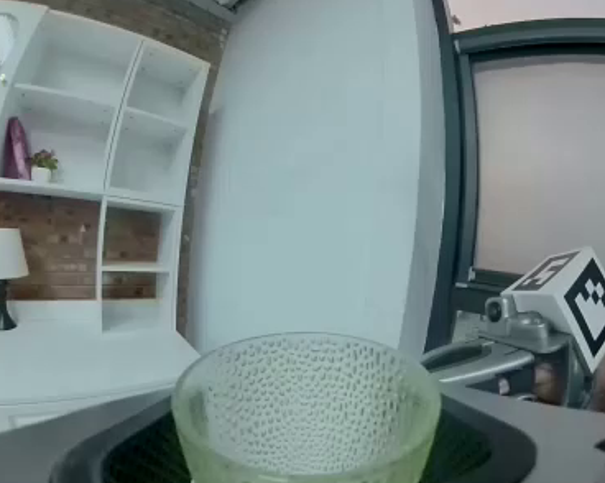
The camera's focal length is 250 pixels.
From the camera's point of view, how much farther is point <374, 206> than point <258, 411>? Give it in inches. Answer in a sentence.
Point <374, 206> is farther by 17.5 inches.

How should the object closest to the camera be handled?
Grip it gently but securely and set it down softly, since it looks like glass and could chip or break.

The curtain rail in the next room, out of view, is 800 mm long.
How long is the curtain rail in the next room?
800 mm

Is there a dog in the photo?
No, there isn't.

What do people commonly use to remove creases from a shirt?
A clothes iron

distance the cup at <306, 444> and point <183, 204>
Give it in inches. Tell me briefly.
Looks like 38.5 inches.

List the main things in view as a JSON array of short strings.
["pale green textured bowl", "dark tray", "white shelving unit", "lamp", "potted plant", "purple object", "white cube with black markers", "brick wall"]

